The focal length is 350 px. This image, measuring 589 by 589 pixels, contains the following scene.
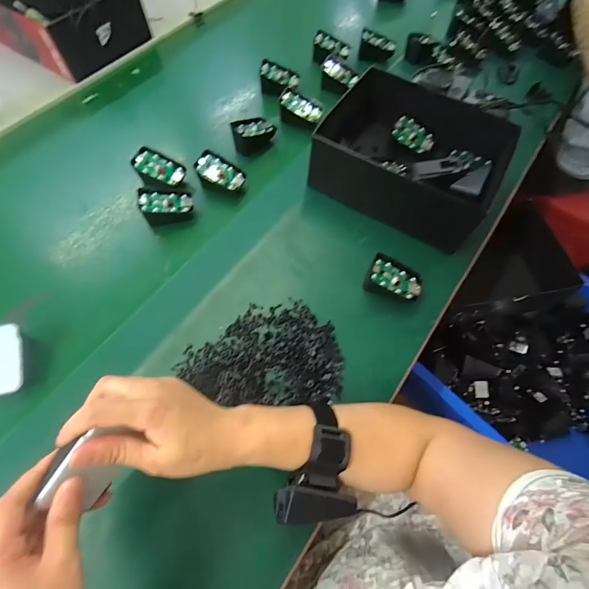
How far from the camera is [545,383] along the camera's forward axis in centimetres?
65.2

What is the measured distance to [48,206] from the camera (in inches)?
21.53

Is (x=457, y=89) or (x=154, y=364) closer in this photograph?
(x=154, y=364)

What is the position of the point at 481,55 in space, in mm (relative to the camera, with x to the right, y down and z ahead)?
(331, -424, 627)

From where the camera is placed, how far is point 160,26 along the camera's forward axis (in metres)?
0.654

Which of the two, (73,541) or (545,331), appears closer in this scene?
(73,541)

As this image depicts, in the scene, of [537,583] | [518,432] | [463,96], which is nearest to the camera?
[537,583]

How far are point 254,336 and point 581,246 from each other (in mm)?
927

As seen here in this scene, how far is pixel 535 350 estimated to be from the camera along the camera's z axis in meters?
0.681

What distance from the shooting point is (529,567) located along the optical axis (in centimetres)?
18.2

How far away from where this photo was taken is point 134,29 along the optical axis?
0.619 meters

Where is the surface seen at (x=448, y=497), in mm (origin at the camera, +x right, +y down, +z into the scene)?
(117, 155, 270)

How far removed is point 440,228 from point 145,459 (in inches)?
16.74

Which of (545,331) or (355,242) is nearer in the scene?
(355,242)

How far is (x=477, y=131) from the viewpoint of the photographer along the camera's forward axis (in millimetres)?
507

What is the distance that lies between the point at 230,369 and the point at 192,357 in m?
0.046

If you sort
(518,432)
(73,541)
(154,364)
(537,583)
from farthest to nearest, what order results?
(518,432)
(154,364)
(73,541)
(537,583)

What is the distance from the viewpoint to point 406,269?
444 millimetres

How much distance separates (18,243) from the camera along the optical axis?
520mm

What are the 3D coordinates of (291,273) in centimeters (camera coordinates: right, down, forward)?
(-0.4, -2.7, 45.8)

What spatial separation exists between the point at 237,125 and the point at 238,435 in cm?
43.7

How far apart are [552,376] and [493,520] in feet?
1.973

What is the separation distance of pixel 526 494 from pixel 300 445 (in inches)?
6.19
